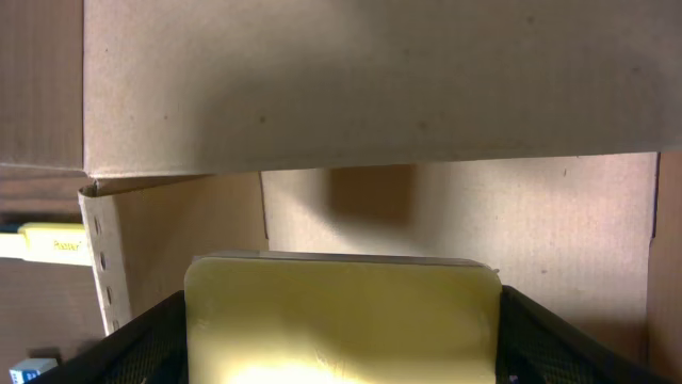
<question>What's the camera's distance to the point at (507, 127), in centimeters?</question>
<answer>7.1 cm.</answer>
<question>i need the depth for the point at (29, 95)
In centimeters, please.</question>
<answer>8.1 cm.</answer>
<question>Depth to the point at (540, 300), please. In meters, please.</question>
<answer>0.166 m.</answer>
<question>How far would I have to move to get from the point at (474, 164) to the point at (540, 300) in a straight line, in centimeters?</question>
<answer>7.3 cm.</answer>
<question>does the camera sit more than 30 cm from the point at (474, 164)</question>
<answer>No.</answer>
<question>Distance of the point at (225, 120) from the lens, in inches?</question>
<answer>3.3 in.</answer>
